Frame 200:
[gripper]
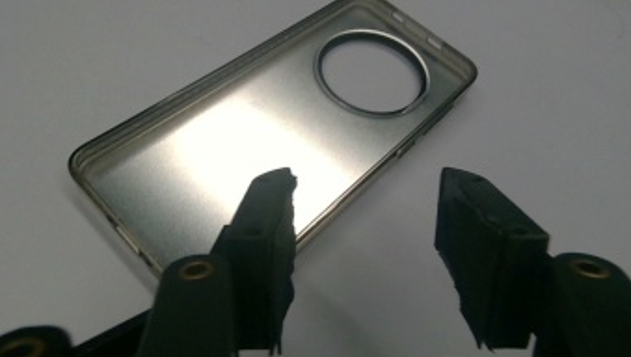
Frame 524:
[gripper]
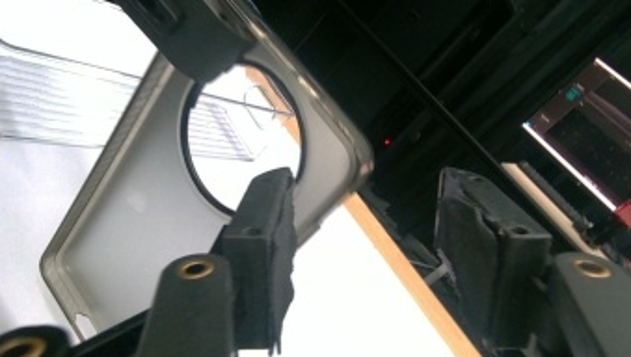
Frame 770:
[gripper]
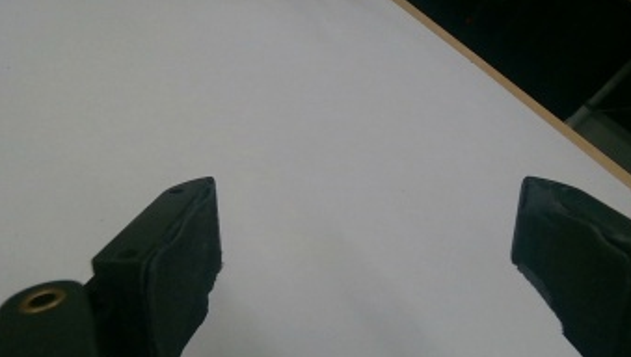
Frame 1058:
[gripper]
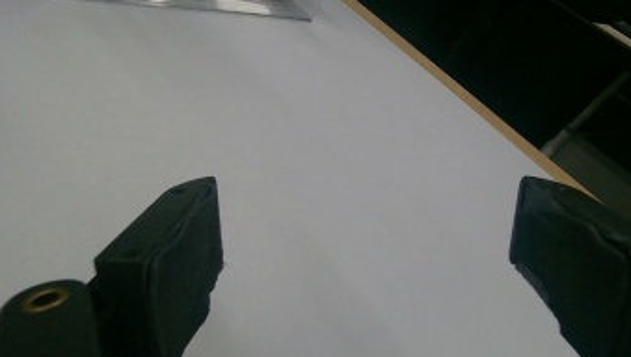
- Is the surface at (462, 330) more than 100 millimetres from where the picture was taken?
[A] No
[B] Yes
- [B]
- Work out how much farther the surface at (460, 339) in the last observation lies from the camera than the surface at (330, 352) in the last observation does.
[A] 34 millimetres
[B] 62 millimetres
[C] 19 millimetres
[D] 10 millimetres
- [A]
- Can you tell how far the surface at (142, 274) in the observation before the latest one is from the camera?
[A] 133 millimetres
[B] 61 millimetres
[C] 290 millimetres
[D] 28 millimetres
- [B]
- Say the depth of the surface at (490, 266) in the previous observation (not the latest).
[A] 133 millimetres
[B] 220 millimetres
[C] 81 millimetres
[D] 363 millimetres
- [B]
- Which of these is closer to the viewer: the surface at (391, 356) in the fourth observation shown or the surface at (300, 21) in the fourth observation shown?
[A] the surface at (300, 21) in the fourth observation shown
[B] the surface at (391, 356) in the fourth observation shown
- [B]
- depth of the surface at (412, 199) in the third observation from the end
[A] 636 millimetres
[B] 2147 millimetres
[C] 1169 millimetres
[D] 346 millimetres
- [B]
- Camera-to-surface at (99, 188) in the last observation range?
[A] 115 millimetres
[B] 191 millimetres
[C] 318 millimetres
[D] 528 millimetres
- [B]
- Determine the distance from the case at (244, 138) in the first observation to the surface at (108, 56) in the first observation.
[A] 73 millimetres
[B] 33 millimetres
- [A]
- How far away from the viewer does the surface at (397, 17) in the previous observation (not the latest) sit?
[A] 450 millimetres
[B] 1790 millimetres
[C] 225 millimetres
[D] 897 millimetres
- [A]
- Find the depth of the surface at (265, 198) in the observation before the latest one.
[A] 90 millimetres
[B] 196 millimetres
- [B]
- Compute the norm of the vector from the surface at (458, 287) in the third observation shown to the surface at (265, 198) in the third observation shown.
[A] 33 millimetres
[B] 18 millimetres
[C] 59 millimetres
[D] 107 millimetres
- [D]
